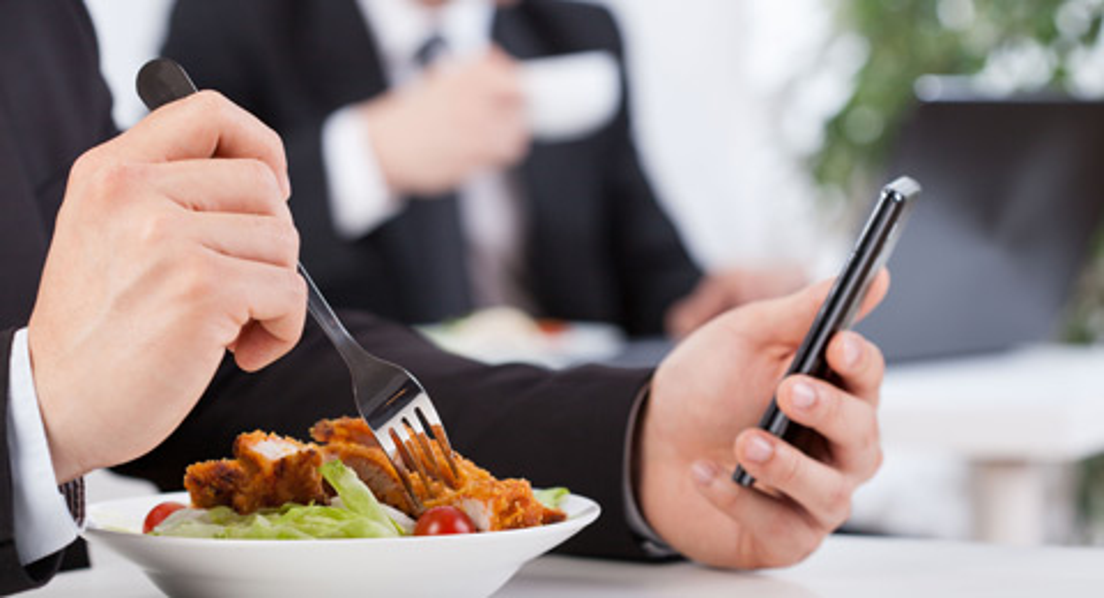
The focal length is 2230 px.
Tip to tip, the black smartphone at pixel (842, 300) measures about 13.4 cm.
In terms of distance to the camera, between the shirt cuff at pixel (631, 486) and the white coffee cup the larger belongs to the white coffee cup.
The longest side of the silver fork at pixel (369, 371) is approximately 17.7 cm.
The maximum extent of the breaded chicken piece at pixel (445, 493) is roughly 9.0 cm.
The nearer to the camera, of the black smartphone at pixel (842, 300) and the breaded chicken piece at pixel (445, 493), is the breaded chicken piece.
The Euclidean distance from the breaded chicken piece at pixel (445, 493) to the black smartphone at pixel (842, 300) measures 20.3 cm.
